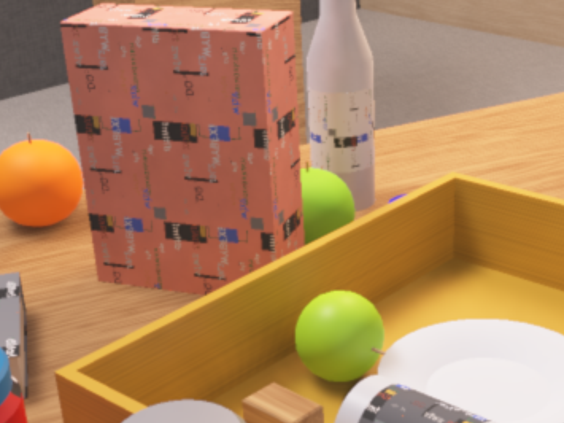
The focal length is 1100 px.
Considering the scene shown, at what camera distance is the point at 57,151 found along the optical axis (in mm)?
1014

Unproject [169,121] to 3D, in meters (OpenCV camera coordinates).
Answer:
(-0.085, -0.067, 0.835)

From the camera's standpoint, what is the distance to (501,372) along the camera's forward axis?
0.737m

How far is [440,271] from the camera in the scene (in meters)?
0.896

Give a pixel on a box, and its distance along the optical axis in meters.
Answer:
[186, 142], 0.836 meters

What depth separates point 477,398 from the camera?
0.709 m

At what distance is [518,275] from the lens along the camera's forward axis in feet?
2.878

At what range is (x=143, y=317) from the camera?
0.857 metres

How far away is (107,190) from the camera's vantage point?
2.888ft

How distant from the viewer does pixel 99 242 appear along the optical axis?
2.964ft

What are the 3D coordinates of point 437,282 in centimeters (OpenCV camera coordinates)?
(12.5, 5.7, 87.8)

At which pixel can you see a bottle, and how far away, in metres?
[342,83], 0.981 metres
